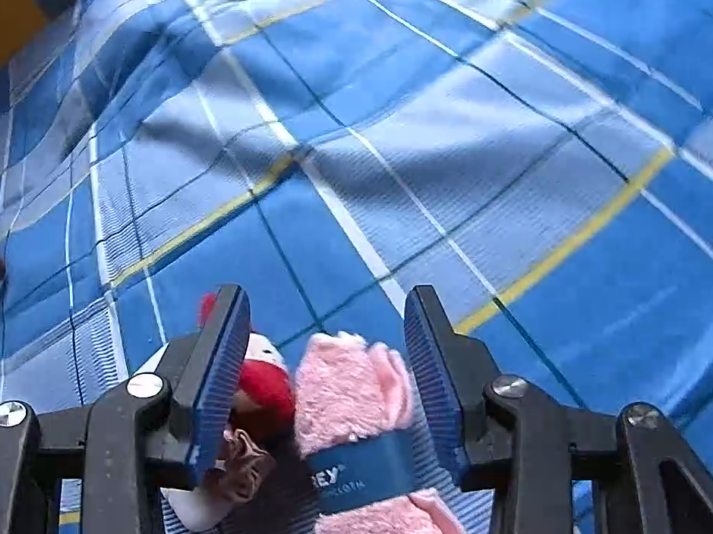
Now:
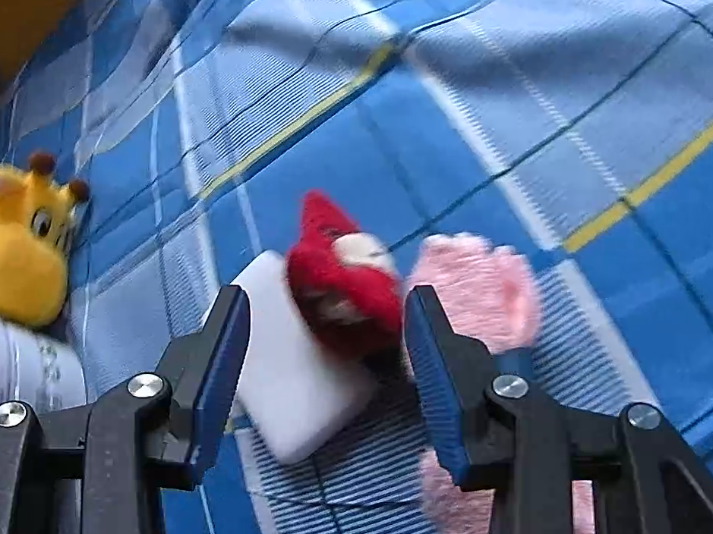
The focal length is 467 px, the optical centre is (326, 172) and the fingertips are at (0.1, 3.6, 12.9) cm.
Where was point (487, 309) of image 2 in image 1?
[366, 398]
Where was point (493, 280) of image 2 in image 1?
[370, 373]
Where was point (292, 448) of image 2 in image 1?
[202, 517]
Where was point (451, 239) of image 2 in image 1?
[332, 338]
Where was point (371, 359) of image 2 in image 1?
[265, 443]
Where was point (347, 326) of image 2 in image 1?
[242, 414]
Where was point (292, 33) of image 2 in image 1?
[202, 136]
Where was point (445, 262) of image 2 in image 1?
[327, 358]
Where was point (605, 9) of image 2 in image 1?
[488, 125]
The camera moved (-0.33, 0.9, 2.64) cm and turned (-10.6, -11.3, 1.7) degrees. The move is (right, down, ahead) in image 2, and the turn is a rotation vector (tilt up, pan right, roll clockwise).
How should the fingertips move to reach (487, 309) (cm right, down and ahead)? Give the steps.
Match in image 1: (366, 398)
Lens distortion: too large to triangulate
Depth ≈ 14.1 cm
Right of the camera ≈ 5.2 cm
Down from the camera ≈ 4.5 cm
Offset = (right, down, depth) - fingertips = (5.2, 4.5, 14.1) - (0.1, 3.6, 12.9) = (5.1, 0.9, 1.2) cm
Would closing now pinch that exact spot? no
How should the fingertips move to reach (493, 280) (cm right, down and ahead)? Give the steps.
Match in image 1: (370, 373)
Lens distortion: too large to triangulate
Depth ≈ 14.7 cm
Right of the camera ≈ 5.6 cm
Down from the camera ≈ 3.6 cm
Offset = (right, down, depth) - fingertips = (5.6, 3.6, 14.7) - (0.1, 3.6, 12.9) = (5.5, 0.0, 1.8) cm
Would closing now pinch that exact spot? no
